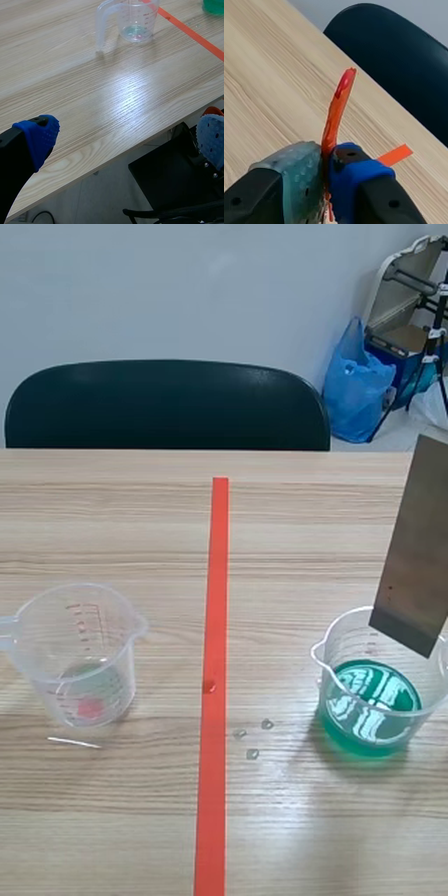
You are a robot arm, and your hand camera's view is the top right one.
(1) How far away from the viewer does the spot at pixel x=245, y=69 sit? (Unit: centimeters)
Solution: 60.1 cm
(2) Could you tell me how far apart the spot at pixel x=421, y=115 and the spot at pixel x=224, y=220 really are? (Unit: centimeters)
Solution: 61.0 cm
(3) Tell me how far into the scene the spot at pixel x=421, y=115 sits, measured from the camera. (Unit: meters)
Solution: 0.667 m
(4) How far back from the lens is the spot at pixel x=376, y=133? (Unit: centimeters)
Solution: 58.3 cm
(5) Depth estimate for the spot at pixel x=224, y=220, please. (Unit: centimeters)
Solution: 8.1 cm
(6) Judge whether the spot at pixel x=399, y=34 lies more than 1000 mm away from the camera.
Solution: No
